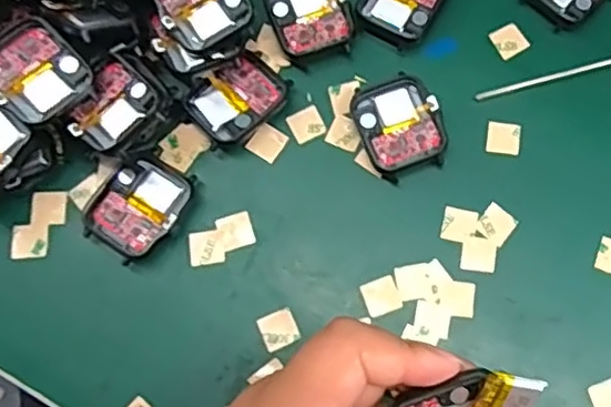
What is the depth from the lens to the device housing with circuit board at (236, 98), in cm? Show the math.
Opposite edges: (201, 129), (269, 67)
Physical size across the line of sight ~ 4.3 cm
Size in pixels = sqrt((269 - 201)**2 + (129 - 67)**2) = 92 px
Focal length ~ 690 px
Distance = focal length * physical size / size in pixels = 690 * 4.3 / 92 = 32.2 cm
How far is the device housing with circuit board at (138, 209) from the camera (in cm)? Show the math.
Opposite edges: (168, 165), (110, 247)
Physical size across the line of sight ~ 4.5 cm
Size in pixels = sqrt((168 - 110)**2 + (247 - 165)**2) = 100 px
Distance = focal length * physical size / size in pixels = 690 * 4.5 / 100 = 31.1 cm
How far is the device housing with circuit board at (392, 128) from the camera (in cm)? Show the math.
Opposite edges: (362, 88), (397, 181)
Physical size across the line of sight ~ 4.7 cm
Size in pixels = sqrt((397 - 362)**2 + (181 - 88)**2) = 99 px
Distance = focal length * physical size / size in pixels = 690 * 4.7 / 99 = 32.8 cm
